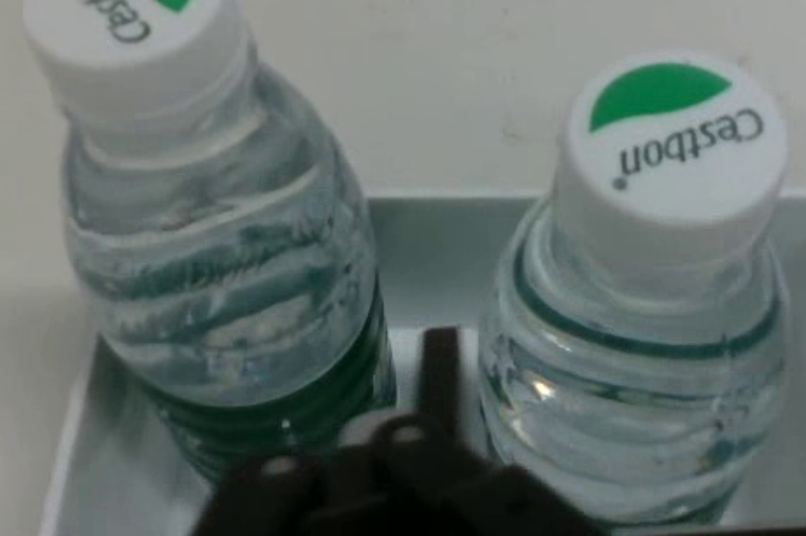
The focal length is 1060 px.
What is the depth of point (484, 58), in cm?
40.4
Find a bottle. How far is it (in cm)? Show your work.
Location: (219, 239)
Edges: (67, 248), (329, 137)
Apparent size = √((329 − 67)² + (248 − 137)²) = 285 px
Real size ≈ 5.2 cm
Distance from the camera = focal length × real size ÷ apparent size = 1060 × 5.2 ÷ 285 = 19.3 cm
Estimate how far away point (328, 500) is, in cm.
13.3
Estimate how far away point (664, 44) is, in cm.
40.6
